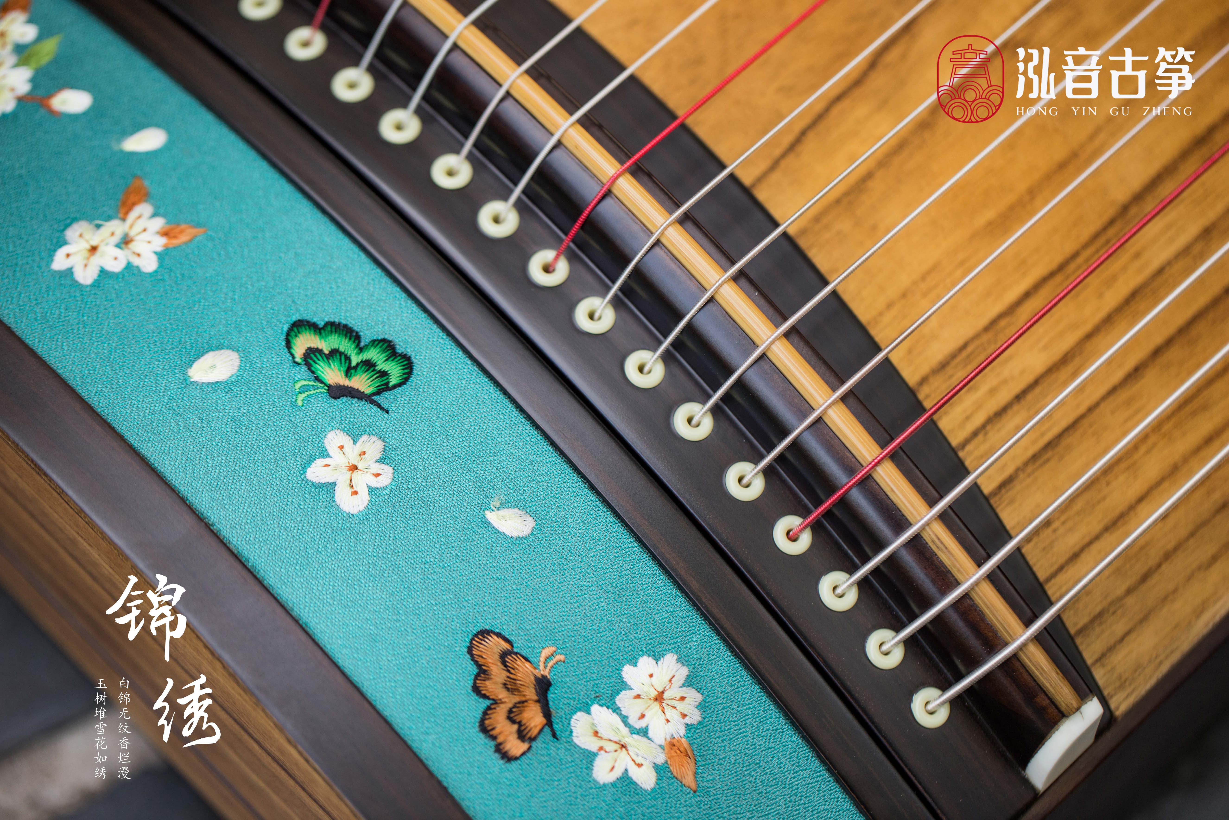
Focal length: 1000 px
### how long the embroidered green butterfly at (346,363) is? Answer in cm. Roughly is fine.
3 centimeters

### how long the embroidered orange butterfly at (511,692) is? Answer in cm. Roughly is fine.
3 centimeters

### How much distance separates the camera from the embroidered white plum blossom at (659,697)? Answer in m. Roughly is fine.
0.22 meters

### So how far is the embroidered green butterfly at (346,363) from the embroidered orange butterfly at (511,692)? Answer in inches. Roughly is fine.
3 inches

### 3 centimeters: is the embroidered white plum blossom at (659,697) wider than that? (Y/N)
N

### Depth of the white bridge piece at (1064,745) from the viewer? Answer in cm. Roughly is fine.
22 centimeters

